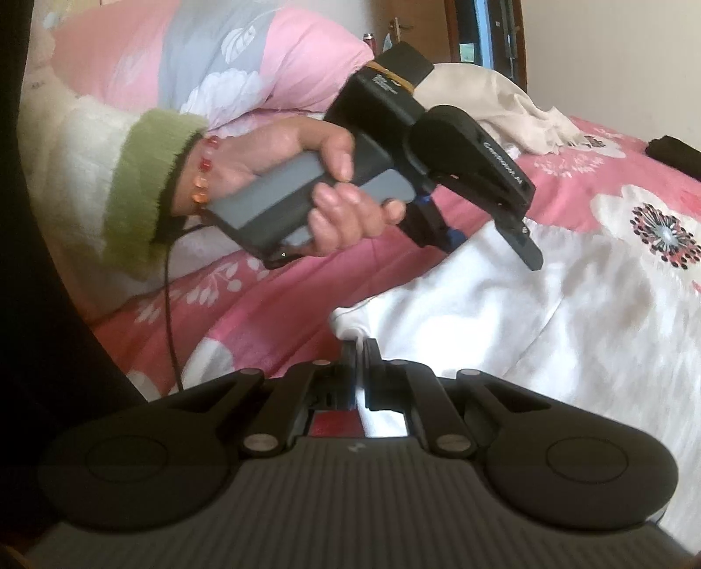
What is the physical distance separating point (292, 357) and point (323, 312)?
0.160 ft

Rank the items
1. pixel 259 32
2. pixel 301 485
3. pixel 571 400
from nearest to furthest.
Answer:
1. pixel 301 485
2. pixel 571 400
3. pixel 259 32

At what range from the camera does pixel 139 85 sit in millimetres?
261

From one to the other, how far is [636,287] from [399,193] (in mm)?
214

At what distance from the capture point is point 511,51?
5.636 feet

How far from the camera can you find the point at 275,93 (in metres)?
0.349

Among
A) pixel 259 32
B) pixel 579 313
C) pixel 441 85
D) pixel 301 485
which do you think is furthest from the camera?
pixel 441 85

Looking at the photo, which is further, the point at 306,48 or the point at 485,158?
the point at 306,48

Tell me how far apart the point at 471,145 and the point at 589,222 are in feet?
0.837

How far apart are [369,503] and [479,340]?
184 millimetres

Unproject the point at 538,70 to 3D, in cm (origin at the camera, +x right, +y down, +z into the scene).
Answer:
(112.1, -124.5, 149.6)

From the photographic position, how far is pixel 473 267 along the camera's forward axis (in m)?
0.260

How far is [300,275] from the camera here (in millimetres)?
303

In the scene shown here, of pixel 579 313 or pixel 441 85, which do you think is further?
pixel 441 85

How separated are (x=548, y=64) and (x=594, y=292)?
6.490 ft

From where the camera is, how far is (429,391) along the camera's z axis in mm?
78

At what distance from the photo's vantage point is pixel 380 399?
0.309 ft

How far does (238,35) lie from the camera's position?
284 mm

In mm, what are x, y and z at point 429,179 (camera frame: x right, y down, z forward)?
(50, -63, 213)

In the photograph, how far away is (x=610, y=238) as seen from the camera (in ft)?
0.791

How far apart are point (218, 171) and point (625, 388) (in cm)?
29.3

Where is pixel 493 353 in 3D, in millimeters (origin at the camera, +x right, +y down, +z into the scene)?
(89, 53, 196)

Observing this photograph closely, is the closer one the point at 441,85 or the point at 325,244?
the point at 325,244
